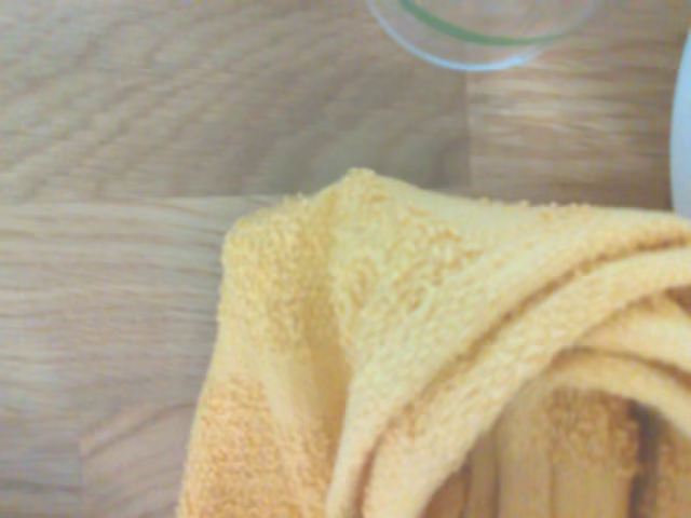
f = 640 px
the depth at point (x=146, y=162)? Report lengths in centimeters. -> Looks like 16.1 centimeters.
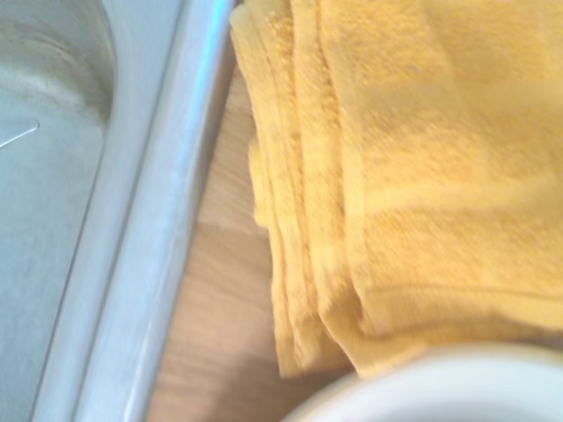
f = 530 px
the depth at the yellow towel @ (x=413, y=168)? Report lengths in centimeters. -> Looks like 19.6 centimeters.
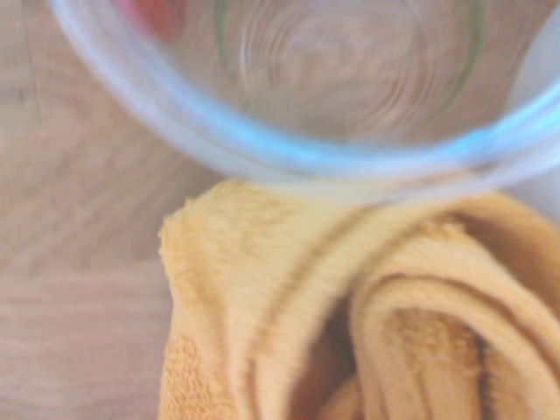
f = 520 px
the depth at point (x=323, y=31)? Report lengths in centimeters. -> Looks like 17.4 centimeters.
